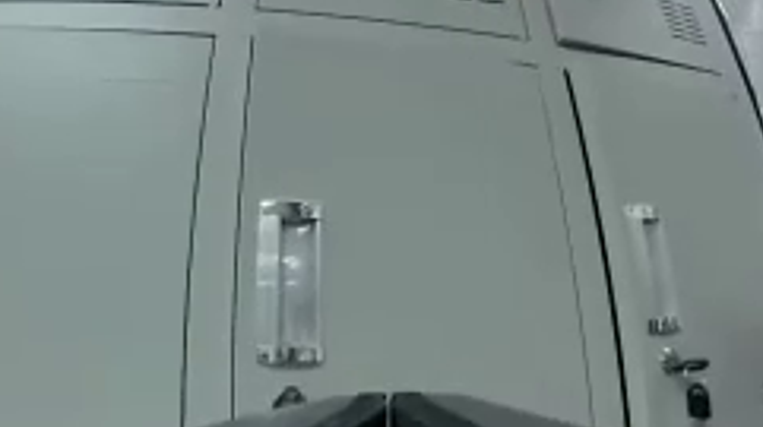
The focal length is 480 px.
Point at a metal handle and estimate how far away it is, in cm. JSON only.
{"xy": [292, 286], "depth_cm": 30.1}
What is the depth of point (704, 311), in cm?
37.2
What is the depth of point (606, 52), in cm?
46.9
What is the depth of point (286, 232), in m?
0.31
